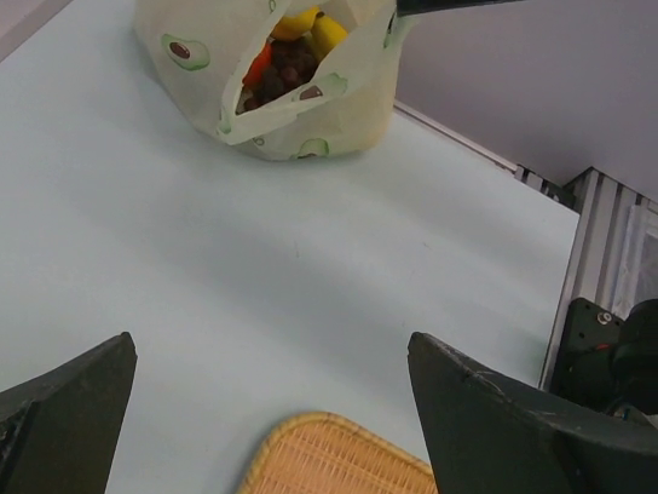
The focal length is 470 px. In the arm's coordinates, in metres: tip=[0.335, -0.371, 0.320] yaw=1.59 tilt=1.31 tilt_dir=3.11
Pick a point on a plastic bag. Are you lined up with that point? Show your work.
Plastic bag: pixel (202, 40)
Spot straight below the gripper: (212, 444)
Gap right in the image: about -0.032 m
Gap up in the image: about 0.363 m
Image right, in the arm's axes = (cos(yaw), sin(yaw)) = (cos(1.59), sin(1.59)) = (-0.019, 1.000)
Image up, in the arm's axes = (-sin(yaw), cos(yaw)) = (-1.000, -0.019)
Move = gap right * image right + gap up * image up = -0.032 * (-0.019, 1.000) + 0.363 * (-1.000, -0.019) = (-0.362, -0.039) m
New position = tip + move = (0.335, -0.371) + (-0.362, -0.039) = (-0.027, -0.410) m
Distance to move = sqrt((-0.362)^2 + (-0.039)^2) = 0.364 m
Lined up (within 0.02 m)? 0.364 >= 0.02, so no
